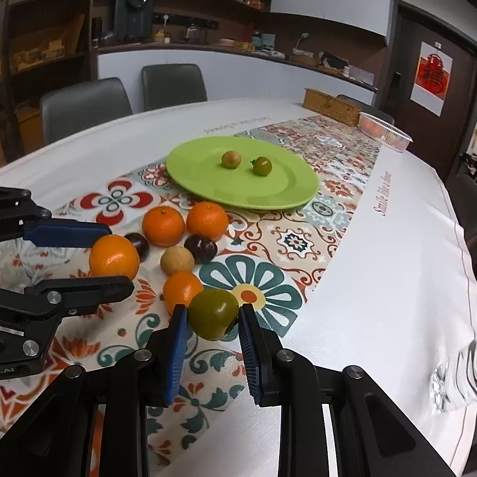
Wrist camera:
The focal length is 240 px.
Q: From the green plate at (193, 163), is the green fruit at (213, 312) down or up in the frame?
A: Down.
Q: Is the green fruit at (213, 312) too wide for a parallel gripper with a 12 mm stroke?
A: Yes.
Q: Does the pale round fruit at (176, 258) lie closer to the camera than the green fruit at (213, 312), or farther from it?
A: Farther.
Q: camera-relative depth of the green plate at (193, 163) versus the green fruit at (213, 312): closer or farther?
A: Farther.
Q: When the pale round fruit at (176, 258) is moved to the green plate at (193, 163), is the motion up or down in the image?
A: Up.
